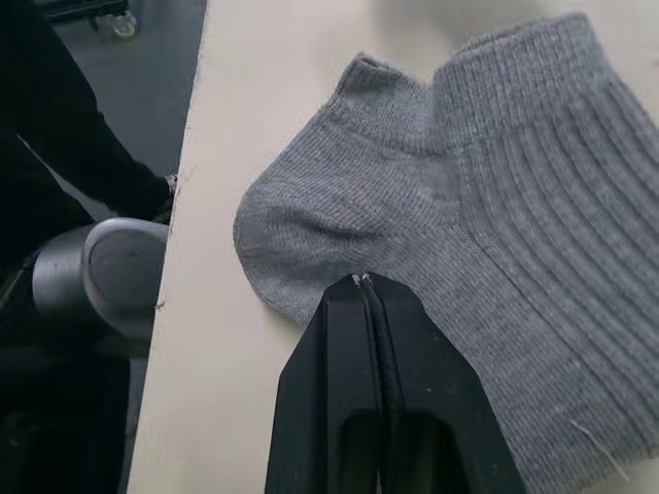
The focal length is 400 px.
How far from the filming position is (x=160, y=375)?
106 mm

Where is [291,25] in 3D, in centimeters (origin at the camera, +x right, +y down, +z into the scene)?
(-1.5, -9.3, 16.8)

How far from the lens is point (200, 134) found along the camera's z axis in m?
0.144

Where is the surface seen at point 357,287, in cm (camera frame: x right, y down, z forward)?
(0.6, 0.9, 8.6)

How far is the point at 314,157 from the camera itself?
111 millimetres

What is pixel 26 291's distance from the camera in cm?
26.0

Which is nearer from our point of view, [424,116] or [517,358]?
[517,358]

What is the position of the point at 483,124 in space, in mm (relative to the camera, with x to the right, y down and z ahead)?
(38, -30, 99)

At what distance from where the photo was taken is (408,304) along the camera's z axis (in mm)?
78

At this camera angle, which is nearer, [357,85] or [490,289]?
[490,289]

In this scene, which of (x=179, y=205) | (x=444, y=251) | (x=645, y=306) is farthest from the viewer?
(x=179, y=205)

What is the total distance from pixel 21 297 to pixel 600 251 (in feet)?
1.017

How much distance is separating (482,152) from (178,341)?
9.3cm

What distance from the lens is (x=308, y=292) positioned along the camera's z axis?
10.2cm

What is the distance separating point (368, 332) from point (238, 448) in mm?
51

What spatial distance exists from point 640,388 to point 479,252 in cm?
3.9

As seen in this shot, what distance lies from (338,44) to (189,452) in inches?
5.83

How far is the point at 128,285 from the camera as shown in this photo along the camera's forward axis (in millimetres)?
269

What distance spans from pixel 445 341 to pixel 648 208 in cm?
5.4

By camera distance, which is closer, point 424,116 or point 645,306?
point 645,306

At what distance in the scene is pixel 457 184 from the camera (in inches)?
3.94

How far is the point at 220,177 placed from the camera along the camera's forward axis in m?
0.131

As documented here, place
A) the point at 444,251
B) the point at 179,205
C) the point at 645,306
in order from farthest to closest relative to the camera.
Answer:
the point at 179,205, the point at 444,251, the point at 645,306
